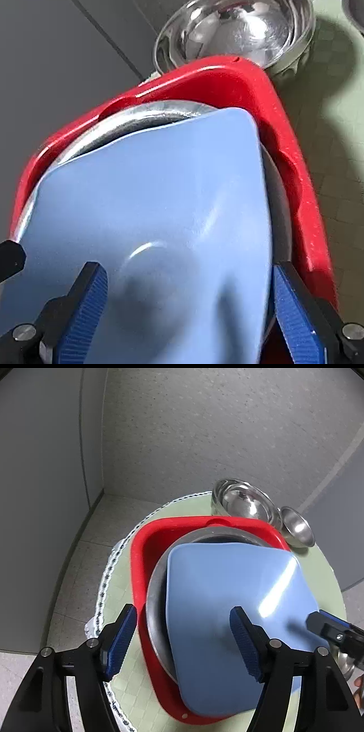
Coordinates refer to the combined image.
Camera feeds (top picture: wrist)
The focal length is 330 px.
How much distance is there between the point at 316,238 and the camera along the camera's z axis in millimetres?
137

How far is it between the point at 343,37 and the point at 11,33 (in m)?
0.957

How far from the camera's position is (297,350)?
0.082 meters

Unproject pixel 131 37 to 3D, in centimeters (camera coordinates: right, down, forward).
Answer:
(-22.5, -64.4, 134.8)

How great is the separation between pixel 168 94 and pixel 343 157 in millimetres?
137

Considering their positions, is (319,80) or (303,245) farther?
(319,80)

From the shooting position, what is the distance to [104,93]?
47.84 inches

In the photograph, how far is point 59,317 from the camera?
82 mm

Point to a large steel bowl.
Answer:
[235,16]

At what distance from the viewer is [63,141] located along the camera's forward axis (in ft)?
0.847

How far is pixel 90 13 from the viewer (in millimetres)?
1129

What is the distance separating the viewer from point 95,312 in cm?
10.0

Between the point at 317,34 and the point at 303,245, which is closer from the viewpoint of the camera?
the point at 303,245

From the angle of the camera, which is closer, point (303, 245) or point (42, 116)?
point (303, 245)

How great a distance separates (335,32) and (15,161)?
0.894m

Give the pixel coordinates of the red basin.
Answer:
(304,196)

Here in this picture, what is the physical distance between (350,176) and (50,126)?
0.976 metres

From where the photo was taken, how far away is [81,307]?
8.9 cm

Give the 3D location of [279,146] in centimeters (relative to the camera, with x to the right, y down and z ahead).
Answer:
(5.0, -1.8, 16.4)

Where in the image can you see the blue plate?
(161, 206)
